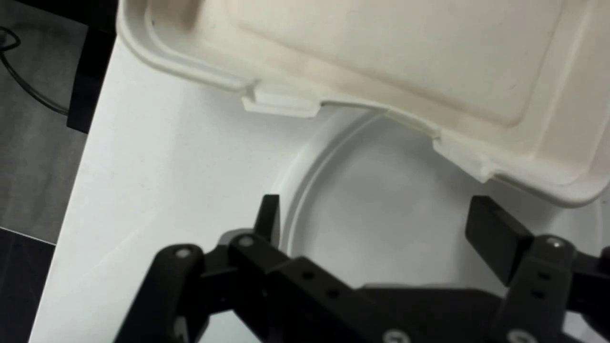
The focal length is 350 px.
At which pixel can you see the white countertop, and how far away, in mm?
(157, 156), 199 mm

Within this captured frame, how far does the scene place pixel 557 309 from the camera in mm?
80

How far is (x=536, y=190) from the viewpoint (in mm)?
158

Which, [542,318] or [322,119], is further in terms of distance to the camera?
[322,119]

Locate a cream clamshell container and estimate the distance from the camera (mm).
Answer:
[404,57], 190 mm

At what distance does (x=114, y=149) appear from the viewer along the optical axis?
0.20m

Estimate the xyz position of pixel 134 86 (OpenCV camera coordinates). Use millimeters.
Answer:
(-94, -47, 191)

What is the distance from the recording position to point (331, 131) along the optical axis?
0.19 meters

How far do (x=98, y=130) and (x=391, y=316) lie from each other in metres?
0.19

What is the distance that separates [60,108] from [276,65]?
41.62 inches

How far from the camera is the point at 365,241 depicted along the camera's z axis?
0.22 metres

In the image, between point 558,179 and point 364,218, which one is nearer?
point 558,179

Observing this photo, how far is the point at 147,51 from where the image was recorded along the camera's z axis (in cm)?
13.8

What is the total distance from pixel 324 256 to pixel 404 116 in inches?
4.20

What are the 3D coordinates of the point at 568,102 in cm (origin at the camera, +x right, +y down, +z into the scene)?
(13.4, -3.6, 18.0)

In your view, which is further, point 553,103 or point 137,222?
point 137,222

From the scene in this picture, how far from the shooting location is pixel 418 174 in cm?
21.1

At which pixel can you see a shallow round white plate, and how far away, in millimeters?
(381, 191), 212 millimeters

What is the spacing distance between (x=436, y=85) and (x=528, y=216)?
0.11m

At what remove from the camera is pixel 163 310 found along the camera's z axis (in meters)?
0.09
